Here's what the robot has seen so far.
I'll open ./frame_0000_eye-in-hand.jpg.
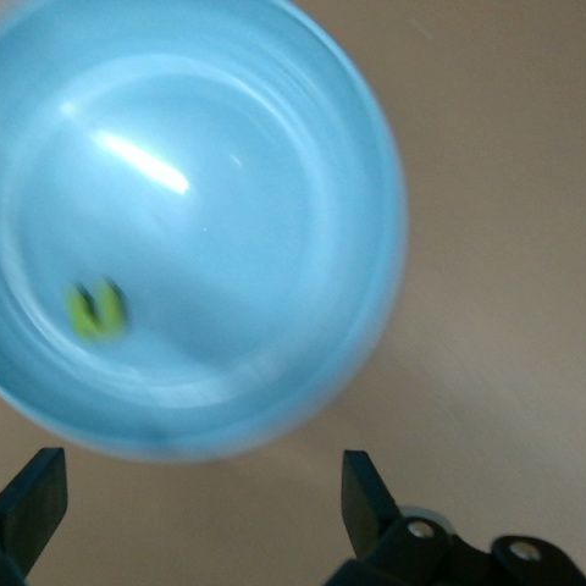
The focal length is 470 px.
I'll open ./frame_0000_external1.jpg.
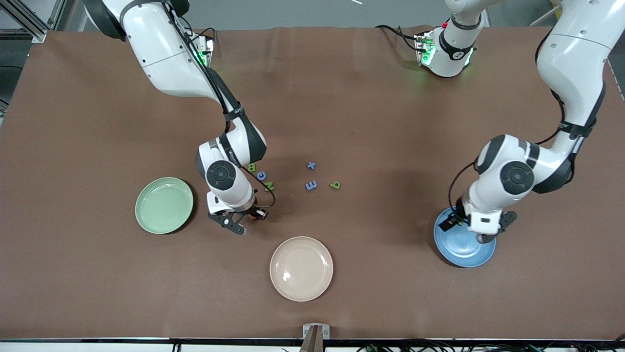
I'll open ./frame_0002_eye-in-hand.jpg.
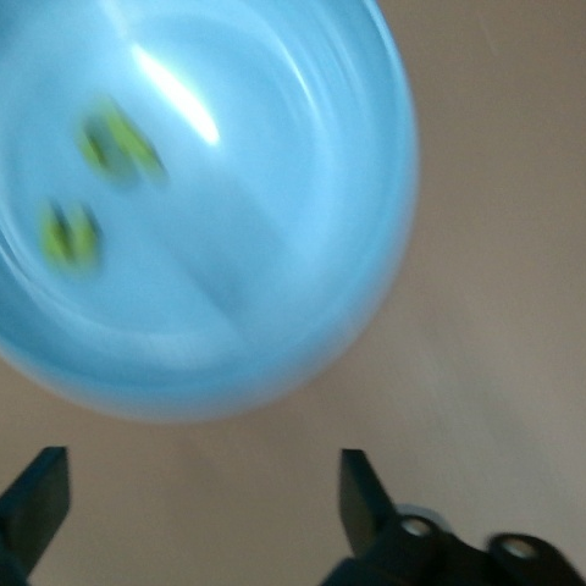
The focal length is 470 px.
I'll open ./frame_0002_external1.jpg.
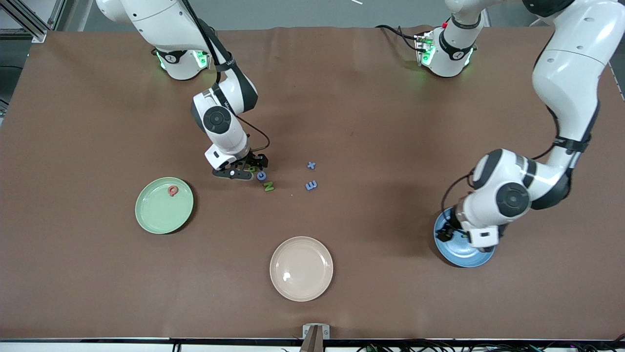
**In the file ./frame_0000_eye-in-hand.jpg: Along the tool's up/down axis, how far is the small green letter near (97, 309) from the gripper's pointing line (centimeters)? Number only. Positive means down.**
-5.2

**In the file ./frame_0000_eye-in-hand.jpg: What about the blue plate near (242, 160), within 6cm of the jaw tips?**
Nope

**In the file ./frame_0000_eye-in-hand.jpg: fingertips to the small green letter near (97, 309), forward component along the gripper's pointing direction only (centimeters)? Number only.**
5.9

